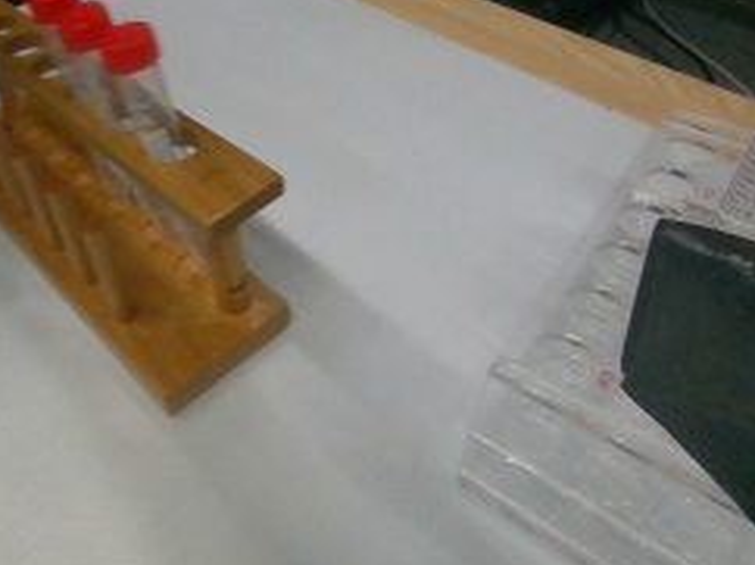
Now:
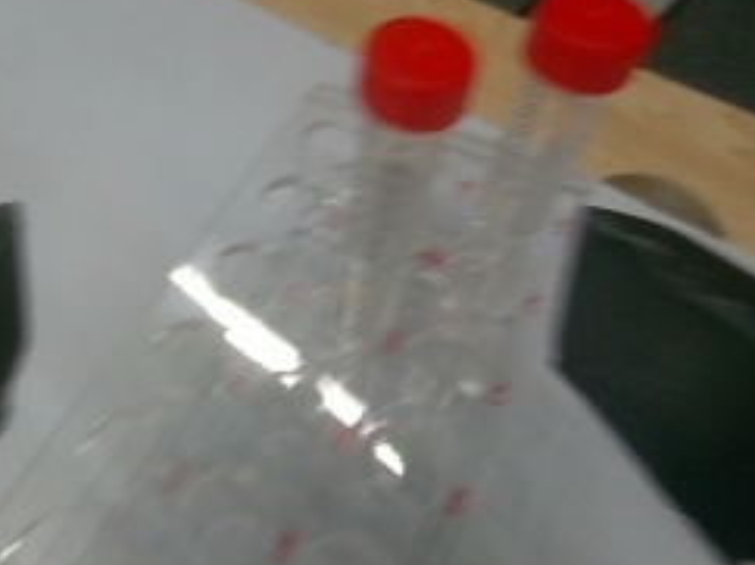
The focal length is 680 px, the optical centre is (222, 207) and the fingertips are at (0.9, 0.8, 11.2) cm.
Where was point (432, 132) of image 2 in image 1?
out of view
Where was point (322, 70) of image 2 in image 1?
[609, 126]
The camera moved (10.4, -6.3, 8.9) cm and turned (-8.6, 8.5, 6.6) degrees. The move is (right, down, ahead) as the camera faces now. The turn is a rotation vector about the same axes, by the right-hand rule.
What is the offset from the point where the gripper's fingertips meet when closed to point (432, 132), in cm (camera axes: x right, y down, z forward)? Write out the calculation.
In image 1: out of view, so can't triangulate
Depth: about 12.1 cm
Right of the camera = (x - centre x) * depth / focal length = (432 - 222) * 12.1 / 680 = 3.7 cm
Down from the camera = (y - centre y) * depth / focal length = (132 - 207) * 12.1 / 680 = -1.3 cm
Offset = (right, down, depth) - fingertips = (3.7, -1.3, 12.1) - (0.9, 0.8, 11.2) = (2.8, -2.1, 0.9) cm
Between the fingers? no
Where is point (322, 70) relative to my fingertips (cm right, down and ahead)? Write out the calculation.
In image 1: (609, 126)
Lens distortion: small
Corrected for the turn = (609, 126) rotated by (8.6, -8.5, -6.6) degrees = (478, -8)
Shift in x = 478 - 322 = 156 px
Pixels from centre = 478 - 222 = 256 px
Depth = (focal length * move right - pixels from centre * move ahead) / shift = (680 * 10.4 - 256 * 8.9) / 156 = (7072 - 2278.4) / 156 = 4793.6 / 156 = 30.7 cm
Right of the camera = (x - centre x) * depth / focal length = (322 - 222) * 30.7 / 680 = 4.5 cm
Down from the camera = (y - centre y) * depth / focal length = (70 - 207) * 30.7 / 680 = -6.2 cm
Offset = (right, down, depth) - fingertips = (4.5, -6.2, 30.7) - (0.9, 0.8, 11.2) = (3.6, -7.0, 19.5) cm
Between the fingers? no
